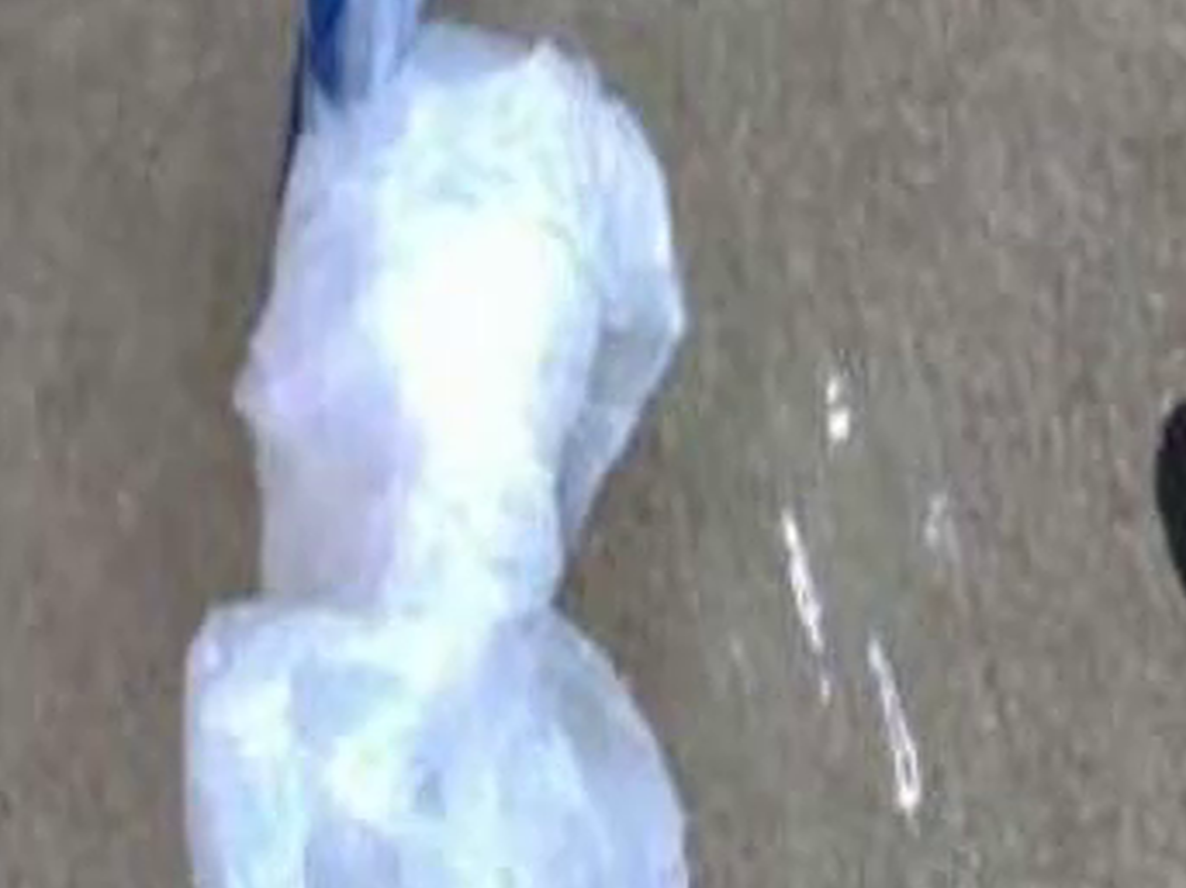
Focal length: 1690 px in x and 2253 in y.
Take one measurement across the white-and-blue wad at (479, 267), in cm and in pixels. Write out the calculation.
Actual size: about 6.1 cm
Edge pixels: (272, 270), (680, 265)
Apparent size = sqrt((680 - 272)^2 + (270 - 265)^2) = 408 px
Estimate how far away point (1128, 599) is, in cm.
24.6
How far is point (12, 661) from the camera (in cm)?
30.4
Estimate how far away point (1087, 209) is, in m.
0.258
